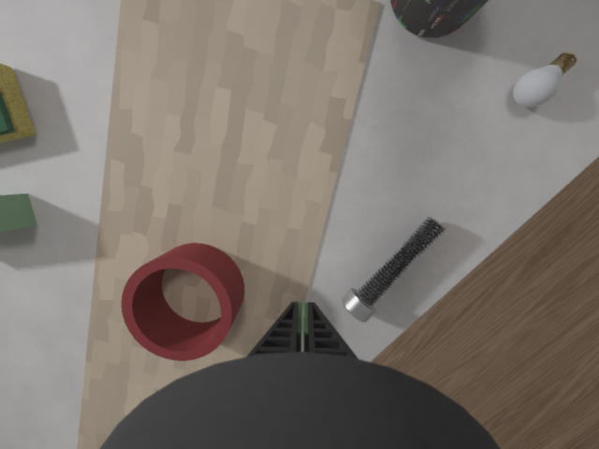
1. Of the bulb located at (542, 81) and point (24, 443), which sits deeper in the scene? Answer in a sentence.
The more distant is point (24, 443).
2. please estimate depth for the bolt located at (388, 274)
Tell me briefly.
Somewhere near 24.8 cm.
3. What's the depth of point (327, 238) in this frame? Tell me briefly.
Depth: 26.7 cm.
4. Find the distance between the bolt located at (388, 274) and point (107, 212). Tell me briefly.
Straight line: 27.6 cm.
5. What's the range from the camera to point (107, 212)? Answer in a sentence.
It's 26.7 cm away.
